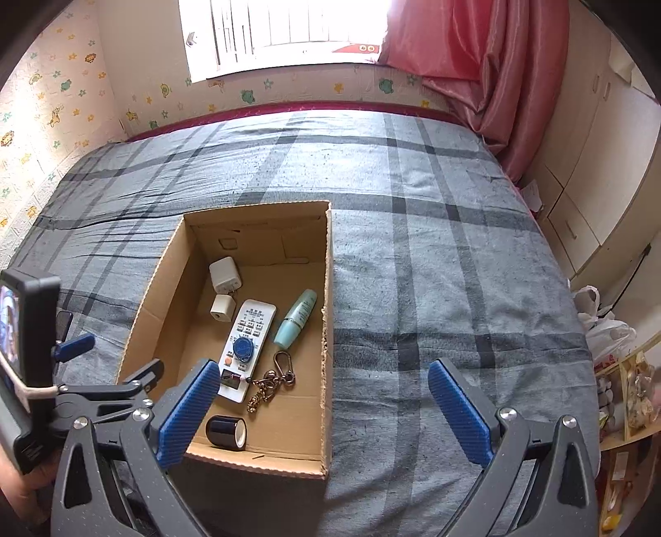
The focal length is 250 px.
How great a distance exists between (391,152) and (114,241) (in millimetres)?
767

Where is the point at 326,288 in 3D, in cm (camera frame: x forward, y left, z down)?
(23.3, -0.1, 0.1)

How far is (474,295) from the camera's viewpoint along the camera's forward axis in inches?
13.69

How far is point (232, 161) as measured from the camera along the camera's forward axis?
24.44 inches

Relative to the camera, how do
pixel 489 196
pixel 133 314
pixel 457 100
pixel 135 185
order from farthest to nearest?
1. pixel 457 100
2. pixel 135 185
3. pixel 489 196
4. pixel 133 314

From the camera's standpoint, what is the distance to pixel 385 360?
0.31 meters

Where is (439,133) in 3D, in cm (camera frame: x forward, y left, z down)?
(68.0, -38.0, -51.5)

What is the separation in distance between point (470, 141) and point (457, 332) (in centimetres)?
70.7

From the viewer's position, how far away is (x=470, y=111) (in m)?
0.84

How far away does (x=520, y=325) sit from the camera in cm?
30.8

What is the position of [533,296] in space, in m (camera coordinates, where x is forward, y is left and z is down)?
(0.333, -0.360, 0.016)

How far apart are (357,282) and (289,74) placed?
3.896 feet

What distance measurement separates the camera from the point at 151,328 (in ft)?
0.81

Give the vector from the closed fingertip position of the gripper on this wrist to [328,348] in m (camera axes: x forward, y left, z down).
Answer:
(0.089, -0.001, 0.017)

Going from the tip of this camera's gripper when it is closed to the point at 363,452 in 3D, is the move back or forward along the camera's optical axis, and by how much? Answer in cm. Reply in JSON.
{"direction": "forward", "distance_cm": 11.1}

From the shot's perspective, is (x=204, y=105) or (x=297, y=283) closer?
(x=297, y=283)

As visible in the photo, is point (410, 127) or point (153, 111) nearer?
point (410, 127)

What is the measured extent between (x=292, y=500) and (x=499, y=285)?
431 millimetres

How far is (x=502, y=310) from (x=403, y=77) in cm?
117.2

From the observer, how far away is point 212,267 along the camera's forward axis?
1.222 feet

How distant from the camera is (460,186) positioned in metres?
0.52

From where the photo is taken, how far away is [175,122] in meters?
1.11

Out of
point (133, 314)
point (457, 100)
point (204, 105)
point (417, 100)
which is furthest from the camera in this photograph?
point (204, 105)

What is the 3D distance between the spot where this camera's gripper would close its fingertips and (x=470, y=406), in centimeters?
7.6

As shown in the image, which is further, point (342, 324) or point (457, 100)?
point (457, 100)

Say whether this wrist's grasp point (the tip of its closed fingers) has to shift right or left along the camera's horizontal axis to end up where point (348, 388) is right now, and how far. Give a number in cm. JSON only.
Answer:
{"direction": "right", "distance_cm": 2.6}

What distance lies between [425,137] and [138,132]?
1.75 metres
